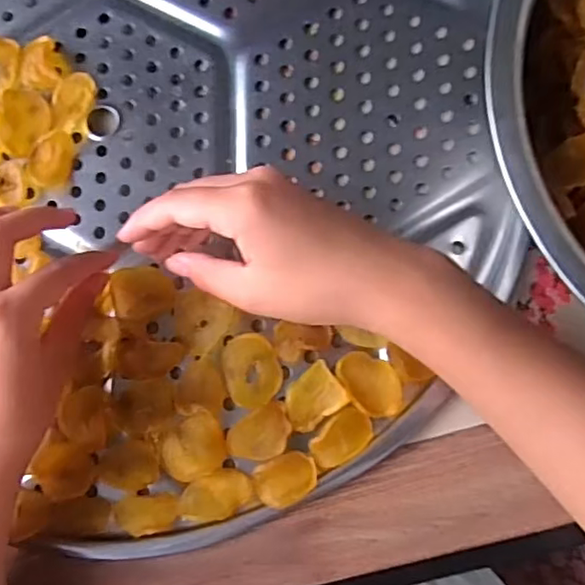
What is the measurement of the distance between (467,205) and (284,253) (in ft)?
0.480

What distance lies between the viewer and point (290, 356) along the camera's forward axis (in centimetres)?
34.2

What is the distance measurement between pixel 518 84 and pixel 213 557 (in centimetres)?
28.3

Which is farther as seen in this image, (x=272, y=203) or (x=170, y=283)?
(x=170, y=283)

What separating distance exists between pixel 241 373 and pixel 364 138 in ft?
0.526

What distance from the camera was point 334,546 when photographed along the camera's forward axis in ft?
1.066

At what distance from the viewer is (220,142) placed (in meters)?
0.377

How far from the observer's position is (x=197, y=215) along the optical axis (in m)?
0.275

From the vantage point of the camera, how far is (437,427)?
0.341 metres

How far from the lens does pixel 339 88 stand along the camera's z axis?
1.264 ft

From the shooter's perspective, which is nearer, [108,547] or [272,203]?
[272,203]

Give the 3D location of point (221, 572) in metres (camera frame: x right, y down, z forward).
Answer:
(-0.042, 0.159, 0.319)

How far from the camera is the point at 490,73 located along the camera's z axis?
290 mm

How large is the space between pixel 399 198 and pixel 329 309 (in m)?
0.118

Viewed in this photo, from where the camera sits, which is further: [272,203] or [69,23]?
[69,23]

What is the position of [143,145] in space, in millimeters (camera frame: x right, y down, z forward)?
(-96, -90, 374)

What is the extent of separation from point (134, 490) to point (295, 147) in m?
0.227

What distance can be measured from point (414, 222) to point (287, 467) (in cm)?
16.1

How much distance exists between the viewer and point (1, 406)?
26.4 centimetres

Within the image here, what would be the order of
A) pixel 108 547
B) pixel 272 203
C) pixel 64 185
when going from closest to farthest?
pixel 272 203 → pixel 108 547 → pixel 64 185

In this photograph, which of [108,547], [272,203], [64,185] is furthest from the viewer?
[64,185]

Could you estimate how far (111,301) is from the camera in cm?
34.9

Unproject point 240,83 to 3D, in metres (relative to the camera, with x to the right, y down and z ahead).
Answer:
(-0.037, -0.128, 0.386)
